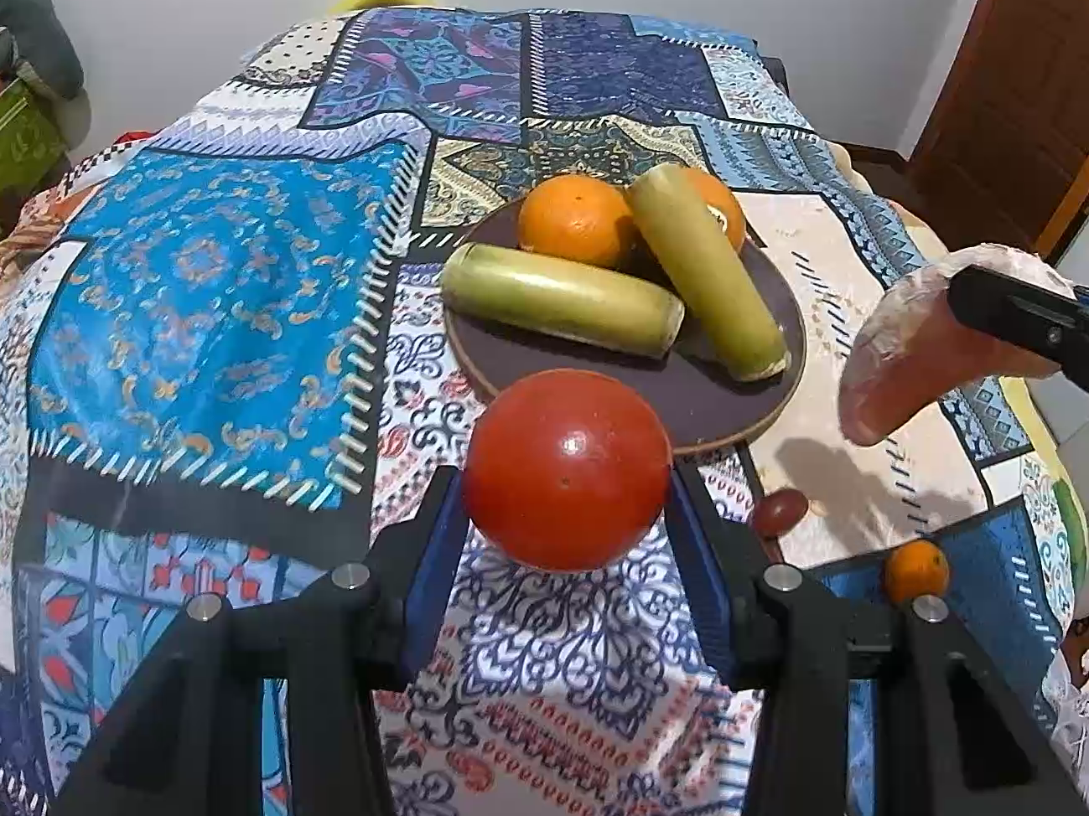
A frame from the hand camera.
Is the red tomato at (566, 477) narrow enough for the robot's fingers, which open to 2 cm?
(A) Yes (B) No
(B) No
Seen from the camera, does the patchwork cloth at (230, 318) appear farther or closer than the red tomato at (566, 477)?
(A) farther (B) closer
(A) farther
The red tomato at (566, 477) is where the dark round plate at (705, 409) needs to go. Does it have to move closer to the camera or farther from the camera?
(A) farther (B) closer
(B) closer
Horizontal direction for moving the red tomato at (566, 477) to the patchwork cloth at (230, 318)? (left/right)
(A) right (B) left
(B) left
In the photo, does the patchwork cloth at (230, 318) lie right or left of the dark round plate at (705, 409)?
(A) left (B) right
(A) left
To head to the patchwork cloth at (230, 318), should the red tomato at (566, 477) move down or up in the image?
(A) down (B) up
(B) up
